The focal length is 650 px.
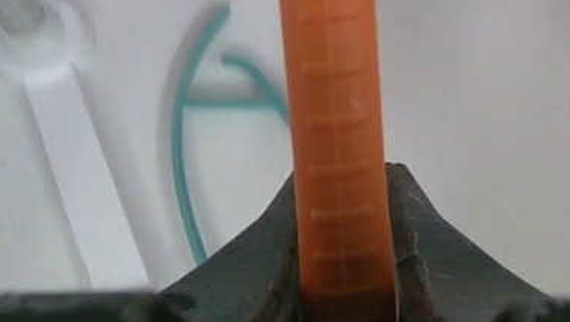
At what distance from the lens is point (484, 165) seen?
0.406 meters

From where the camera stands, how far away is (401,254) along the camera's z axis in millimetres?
94

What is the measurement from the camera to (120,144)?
412 mm

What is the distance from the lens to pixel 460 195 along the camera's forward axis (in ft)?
1.316

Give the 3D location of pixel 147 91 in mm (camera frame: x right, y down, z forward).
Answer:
(-86, -45, 421)

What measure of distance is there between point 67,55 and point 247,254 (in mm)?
335

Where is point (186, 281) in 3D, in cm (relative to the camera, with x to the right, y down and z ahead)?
(-1.2, 1.5, 8.8)

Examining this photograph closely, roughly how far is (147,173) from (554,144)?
258mm

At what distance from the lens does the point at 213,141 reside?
0.412 m

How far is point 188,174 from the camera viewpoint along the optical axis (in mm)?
407

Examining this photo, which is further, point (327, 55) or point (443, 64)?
point (443, 64)

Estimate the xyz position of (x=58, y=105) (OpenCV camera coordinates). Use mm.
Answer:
(-133, -34, 401)

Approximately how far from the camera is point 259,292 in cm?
8.2

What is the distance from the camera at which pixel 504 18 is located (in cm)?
43.3

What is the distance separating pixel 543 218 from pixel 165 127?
0.243 metres

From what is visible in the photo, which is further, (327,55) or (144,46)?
(144,46)

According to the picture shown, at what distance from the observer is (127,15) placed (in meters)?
0.434

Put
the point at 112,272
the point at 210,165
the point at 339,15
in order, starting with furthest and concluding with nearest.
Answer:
the point at 210,165, the point at 112,272, the point at 339,15

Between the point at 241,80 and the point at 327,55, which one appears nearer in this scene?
the point at 327,55

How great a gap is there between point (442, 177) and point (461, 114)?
0.150ft

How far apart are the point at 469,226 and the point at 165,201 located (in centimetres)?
18.5

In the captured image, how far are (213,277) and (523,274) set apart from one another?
13.47 inches

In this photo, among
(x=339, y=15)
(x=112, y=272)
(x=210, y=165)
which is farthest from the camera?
(x=210, y=165)
